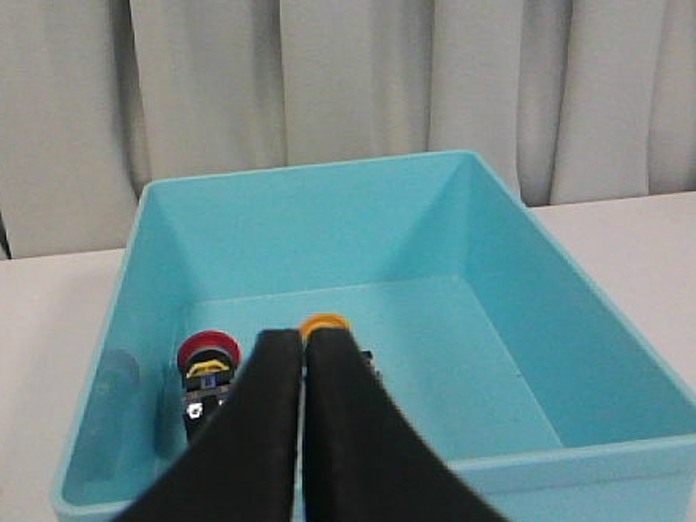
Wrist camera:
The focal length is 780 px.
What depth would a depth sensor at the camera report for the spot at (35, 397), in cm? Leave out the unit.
50
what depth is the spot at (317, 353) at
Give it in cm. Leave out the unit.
10
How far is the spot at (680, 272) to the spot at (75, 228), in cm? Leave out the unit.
49
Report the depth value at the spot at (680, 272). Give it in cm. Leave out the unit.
61
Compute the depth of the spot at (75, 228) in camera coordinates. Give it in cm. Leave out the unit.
66
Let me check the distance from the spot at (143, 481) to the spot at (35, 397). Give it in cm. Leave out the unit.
14
